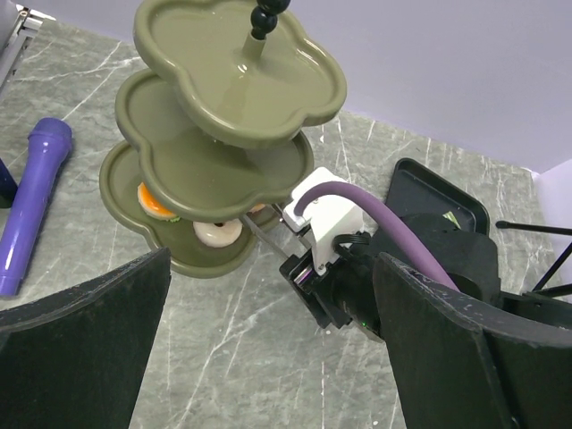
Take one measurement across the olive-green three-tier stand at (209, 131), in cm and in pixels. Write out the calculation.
Physical size ≈ 23.8 cm
Edges: (115, 109), (312, 155)
Size in pixels = sqrt((312 - 115)^2 + (155 - 109)^2) = 202 px
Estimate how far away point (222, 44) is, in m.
0.329
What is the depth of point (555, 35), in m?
0.572
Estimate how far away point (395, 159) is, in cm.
73.1
